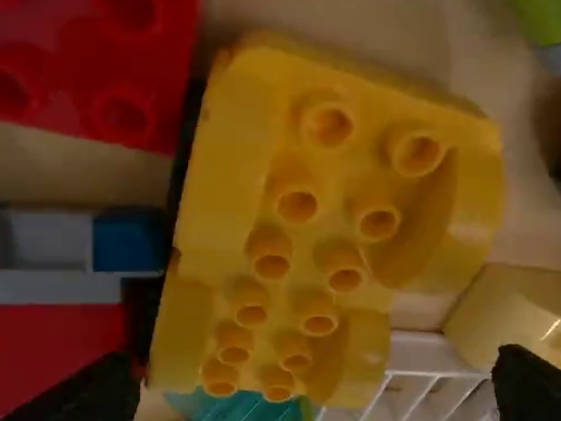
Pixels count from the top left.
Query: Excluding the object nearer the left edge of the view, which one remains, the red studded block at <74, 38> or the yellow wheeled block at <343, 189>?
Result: The yellow wheeled block
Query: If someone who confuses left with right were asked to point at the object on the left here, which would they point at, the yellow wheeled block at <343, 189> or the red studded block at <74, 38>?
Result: The yellow wheeled block
